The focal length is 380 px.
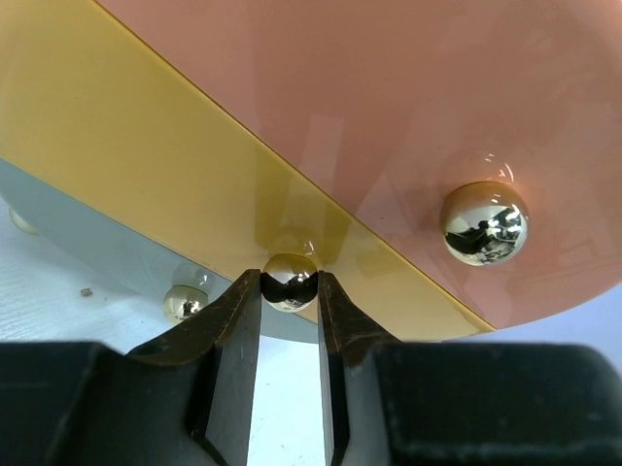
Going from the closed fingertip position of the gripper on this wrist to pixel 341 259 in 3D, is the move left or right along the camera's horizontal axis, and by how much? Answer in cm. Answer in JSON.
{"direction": "right", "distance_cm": 2.0}

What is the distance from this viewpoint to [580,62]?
86 mm

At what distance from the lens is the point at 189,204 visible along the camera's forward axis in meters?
0.142

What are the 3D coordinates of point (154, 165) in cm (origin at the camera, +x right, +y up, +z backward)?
(-5.1, 2.4, -13.0)

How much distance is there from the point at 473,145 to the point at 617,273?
7.8 centimetres

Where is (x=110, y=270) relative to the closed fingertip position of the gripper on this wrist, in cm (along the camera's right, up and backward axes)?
(-9.2, 0.0, -4.1)

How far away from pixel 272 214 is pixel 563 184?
0.091m

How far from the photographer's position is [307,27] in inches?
3.58

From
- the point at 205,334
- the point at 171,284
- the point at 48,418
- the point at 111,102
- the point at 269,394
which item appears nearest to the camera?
the point at 48,418

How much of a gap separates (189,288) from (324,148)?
0.107 meters

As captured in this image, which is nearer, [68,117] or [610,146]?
[610,146]

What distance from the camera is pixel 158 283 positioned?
0.191 metres

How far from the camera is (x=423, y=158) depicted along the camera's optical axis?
0.111m

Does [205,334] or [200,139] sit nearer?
[205,334]

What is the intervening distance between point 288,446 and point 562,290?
0.234 metres

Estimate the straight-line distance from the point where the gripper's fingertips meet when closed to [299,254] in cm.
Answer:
1.1

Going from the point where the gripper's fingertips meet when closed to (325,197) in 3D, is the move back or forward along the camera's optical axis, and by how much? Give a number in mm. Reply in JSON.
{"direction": "back", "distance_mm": 20}

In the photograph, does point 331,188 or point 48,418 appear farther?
point 331,188

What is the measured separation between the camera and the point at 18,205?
6.34 inches

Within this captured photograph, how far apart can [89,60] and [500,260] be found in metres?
0.128

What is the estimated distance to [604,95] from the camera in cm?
9.0

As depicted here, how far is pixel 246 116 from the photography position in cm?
11.2

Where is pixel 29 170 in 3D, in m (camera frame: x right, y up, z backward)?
(-0.103, 0.025, -0.142)

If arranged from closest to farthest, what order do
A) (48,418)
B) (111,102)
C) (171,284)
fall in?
(48,418) < (111,102) < (171,284)

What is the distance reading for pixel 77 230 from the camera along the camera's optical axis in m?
0.168

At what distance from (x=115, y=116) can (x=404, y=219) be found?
0.099 m

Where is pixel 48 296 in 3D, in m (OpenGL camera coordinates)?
(-0.139, -0.033, -0.206)
